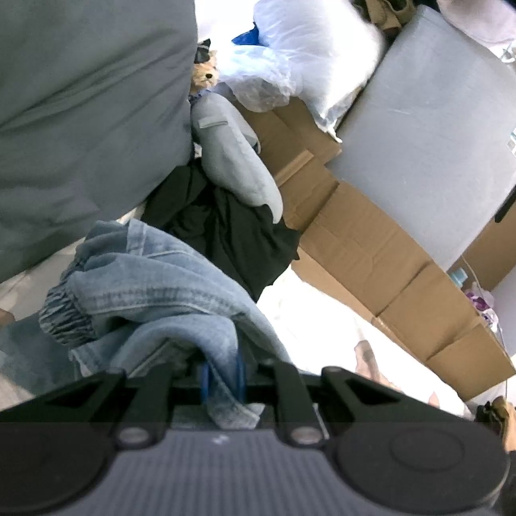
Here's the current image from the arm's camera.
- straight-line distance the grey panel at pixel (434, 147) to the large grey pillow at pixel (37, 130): 29 inches
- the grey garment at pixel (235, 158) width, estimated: 4 inches
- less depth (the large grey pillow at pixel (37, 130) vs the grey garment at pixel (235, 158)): the large grey pillow
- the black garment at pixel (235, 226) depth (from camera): 19 inches
